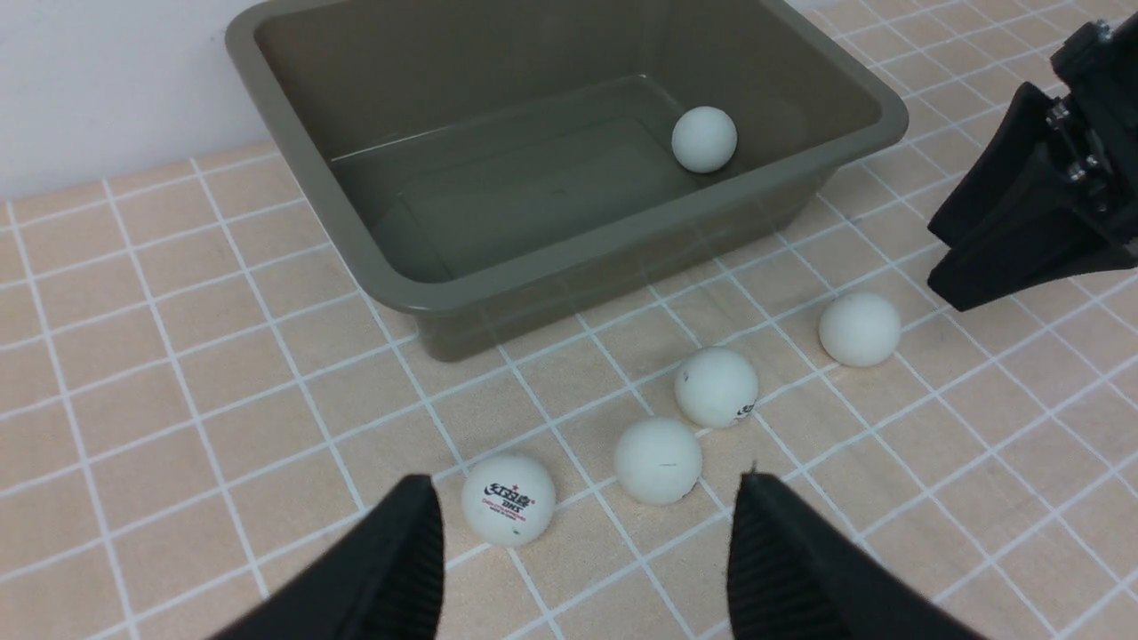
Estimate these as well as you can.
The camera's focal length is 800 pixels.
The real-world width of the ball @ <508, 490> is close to four centimetres.
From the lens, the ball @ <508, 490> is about thirty-two centimetres away.
